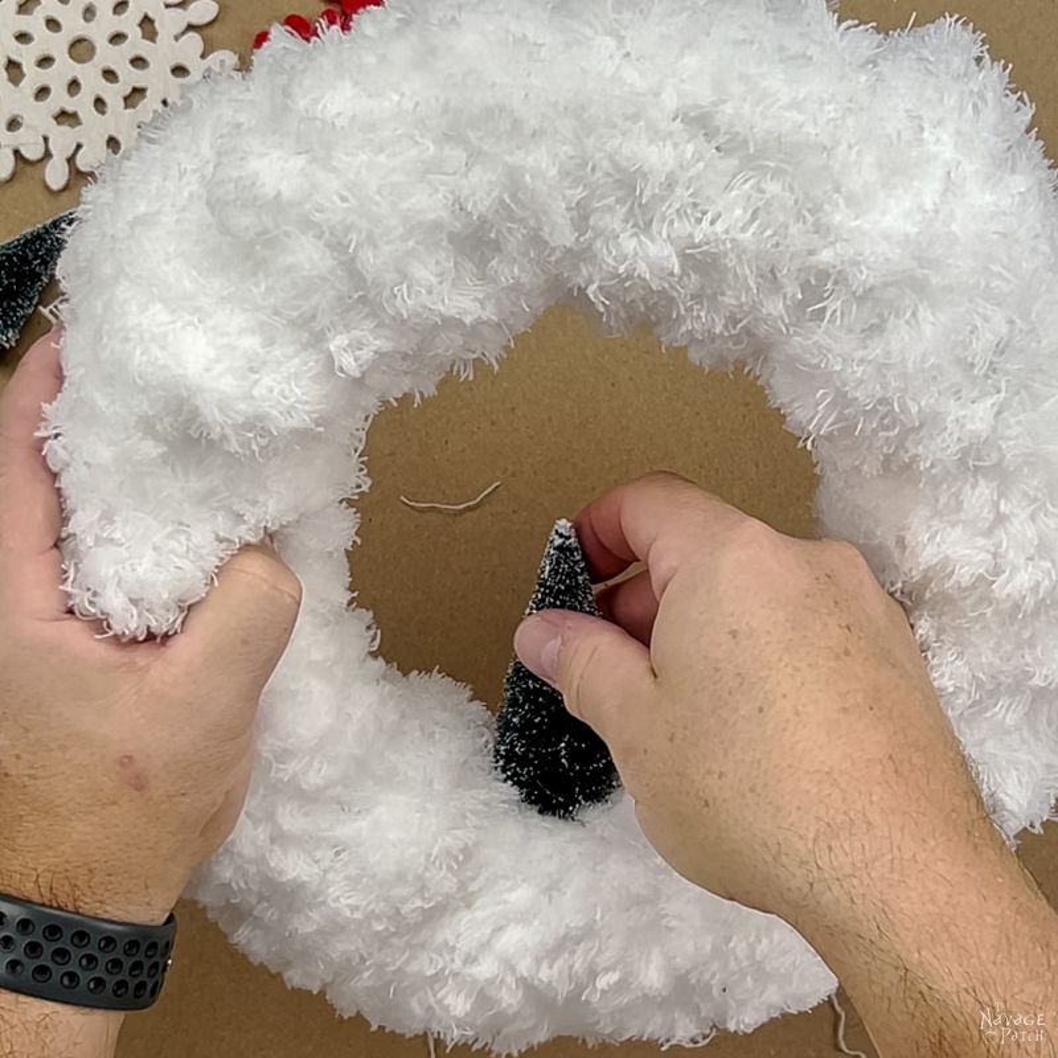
how long the thin glue string at pixel (x=451, y=505) in real life
3.7 cm
What's the z-distance of the thin glue string at pixel (x=451, y=505) from the camera?
71.1 cm
